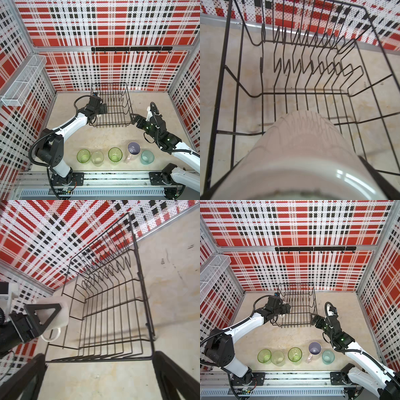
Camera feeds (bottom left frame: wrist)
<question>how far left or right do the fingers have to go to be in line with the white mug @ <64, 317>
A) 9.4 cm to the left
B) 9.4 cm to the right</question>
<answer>A</answer>
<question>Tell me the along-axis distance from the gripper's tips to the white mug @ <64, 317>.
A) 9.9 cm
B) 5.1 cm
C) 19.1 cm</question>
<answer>C</answer>
